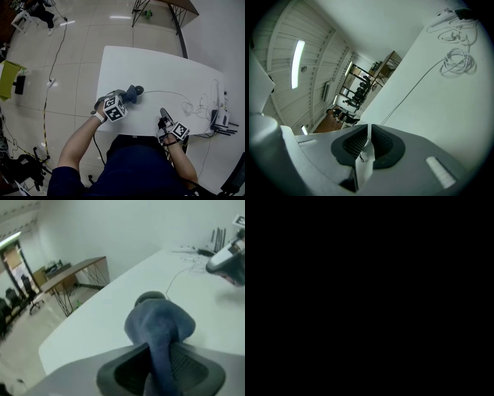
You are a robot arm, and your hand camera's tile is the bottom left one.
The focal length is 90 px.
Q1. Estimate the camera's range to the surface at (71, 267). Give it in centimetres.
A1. roughly 158.9 cm

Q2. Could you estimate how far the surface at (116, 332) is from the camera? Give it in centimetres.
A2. roughly 23.4 cm

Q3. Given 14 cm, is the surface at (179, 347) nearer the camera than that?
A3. yes

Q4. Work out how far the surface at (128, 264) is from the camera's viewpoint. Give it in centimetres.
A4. roughly 130.1 cm

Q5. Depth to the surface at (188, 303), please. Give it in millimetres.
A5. roughly 215 mm

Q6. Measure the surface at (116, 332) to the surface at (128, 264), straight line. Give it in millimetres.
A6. roughly 1212 mm

